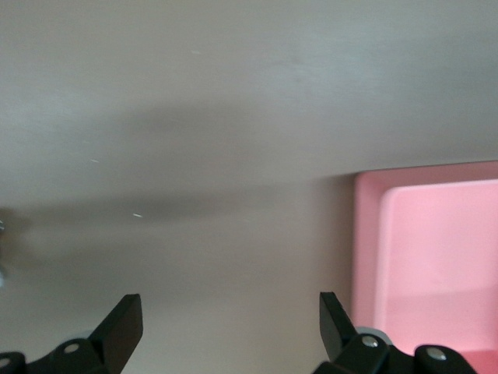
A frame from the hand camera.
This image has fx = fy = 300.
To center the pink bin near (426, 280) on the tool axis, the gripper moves 10.4 in right and 4.0 in down.
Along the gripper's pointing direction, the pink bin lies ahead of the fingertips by 9.9 in.
